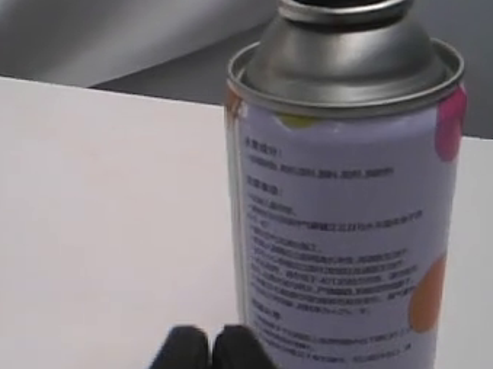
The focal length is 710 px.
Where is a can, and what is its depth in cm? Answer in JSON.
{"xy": [348, 99], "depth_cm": 16.0}
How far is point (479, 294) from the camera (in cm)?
30.6
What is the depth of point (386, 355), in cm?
19.1
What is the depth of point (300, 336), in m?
0.19
